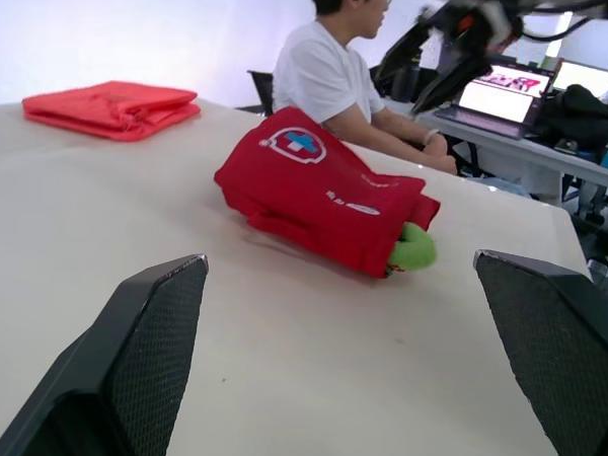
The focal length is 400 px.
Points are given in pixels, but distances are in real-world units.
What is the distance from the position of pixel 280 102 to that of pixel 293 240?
2.368 ft

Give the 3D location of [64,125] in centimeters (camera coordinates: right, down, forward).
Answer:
(-33.2, -14.3, 54.8)

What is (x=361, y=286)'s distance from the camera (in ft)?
1.073

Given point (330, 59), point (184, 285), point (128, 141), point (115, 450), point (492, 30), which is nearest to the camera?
point (115, 450)

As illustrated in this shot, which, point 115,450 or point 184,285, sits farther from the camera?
point 184,285

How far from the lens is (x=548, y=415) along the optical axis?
0.073 meters

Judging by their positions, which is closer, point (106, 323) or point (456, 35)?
point (106, 323)

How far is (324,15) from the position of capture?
0.973 m

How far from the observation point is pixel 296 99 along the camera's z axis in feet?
3.206

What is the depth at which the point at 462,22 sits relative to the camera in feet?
1.174

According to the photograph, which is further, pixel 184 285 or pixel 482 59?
pixel 482 59

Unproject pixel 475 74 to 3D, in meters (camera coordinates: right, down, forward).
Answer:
(0.165, -0.147, 0.378)

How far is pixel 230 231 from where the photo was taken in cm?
37.2

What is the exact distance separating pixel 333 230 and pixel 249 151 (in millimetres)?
122

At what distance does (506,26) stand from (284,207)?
254mm

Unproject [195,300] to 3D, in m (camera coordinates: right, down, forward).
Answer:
(-0.025, 0.017, 0.093)

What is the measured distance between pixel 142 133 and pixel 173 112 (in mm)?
112

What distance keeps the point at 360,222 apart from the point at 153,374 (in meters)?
0.273

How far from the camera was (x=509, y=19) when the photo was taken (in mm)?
349

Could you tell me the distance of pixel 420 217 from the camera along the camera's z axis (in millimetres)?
363

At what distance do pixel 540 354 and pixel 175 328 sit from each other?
71 mm

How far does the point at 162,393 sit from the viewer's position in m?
0.073

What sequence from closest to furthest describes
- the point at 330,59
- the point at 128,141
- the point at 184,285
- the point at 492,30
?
the point at 184,285 < the point at 492,30 < the point at 128,141 < the point at 330,59
